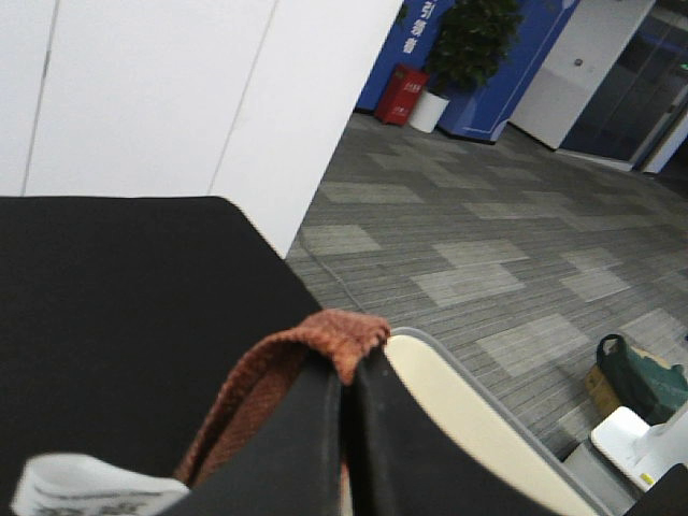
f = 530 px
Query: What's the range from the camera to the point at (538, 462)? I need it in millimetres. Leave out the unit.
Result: 648
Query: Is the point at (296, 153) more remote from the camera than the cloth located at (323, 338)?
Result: Yes.
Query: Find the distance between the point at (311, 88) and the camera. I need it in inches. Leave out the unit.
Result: 50
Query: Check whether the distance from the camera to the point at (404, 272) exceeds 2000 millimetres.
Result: Yes.
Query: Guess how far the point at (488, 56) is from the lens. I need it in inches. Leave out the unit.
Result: 192
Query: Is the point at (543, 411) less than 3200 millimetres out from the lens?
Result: Yes.
